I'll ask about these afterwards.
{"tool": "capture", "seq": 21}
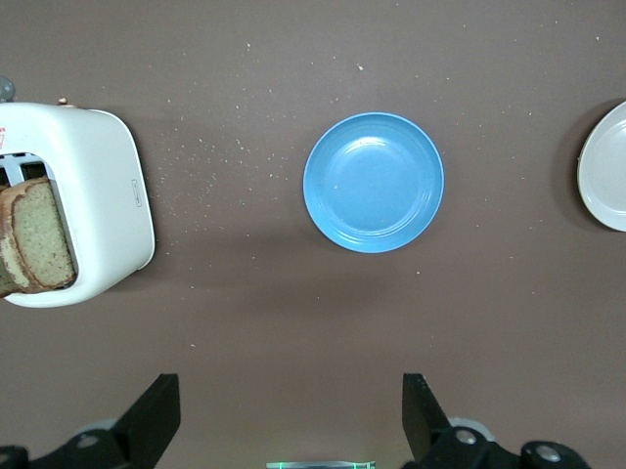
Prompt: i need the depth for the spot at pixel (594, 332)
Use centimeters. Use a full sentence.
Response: The distance between the lens and the spot at pixel (594, 332) is 61.7 centimetres.

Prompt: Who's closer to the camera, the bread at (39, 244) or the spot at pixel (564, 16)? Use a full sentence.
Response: Of the spot at pixel (564, 16) and the bread at (39, 244), the one nearer the lens is the bread at (39, 244).

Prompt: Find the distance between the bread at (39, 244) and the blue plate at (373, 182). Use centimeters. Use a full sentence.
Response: The distance separating the bread at (39, 244) and the blue plate at (373, 182) is roughly 40.7 centimetres.

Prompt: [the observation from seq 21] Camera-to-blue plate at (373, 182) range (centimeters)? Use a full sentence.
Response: From the lens, the blue plate at (373, 182) is about 55.0 centimetres away.

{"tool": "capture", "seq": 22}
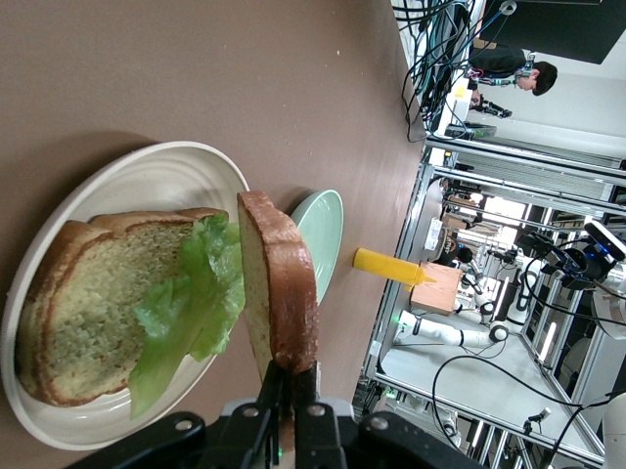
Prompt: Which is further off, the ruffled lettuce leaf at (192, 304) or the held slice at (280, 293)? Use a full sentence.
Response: Comparing the held slice at (280, 293) and the ruffled lettuce leaf at (192, 304), the more distant object is the ruffled lettuce leaf.

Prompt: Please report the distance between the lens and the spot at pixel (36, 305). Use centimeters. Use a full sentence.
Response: The camera sees the spot at pixel (36, 305) at a depth of 17.7 centimetres.

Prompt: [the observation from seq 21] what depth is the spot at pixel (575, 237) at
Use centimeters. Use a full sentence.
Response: The image puts the spot at pixel (575, 237) at a depth of 57.8 centimetres.

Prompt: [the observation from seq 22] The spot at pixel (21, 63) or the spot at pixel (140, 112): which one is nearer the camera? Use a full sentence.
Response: Of the spot at pixel (21, 63) and the spot at pixel (140, 112), the camera is closer to the spot at pixel (21, 63).

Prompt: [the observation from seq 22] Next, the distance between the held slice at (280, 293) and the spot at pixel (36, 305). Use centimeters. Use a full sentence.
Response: The distance of the held slice at (280, 293) from the spot at pixel (36, 305) is about 12.3 centimetres.

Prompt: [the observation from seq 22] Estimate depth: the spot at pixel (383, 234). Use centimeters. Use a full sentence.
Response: From where the picture was taken, the spot at pixel (383, 234) is about 111.6 centimetres away.

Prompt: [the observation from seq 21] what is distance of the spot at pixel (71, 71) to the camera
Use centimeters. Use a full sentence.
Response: The z-distance from the camera to the spot at pixel (71, 71) is 51.6 centimetres.

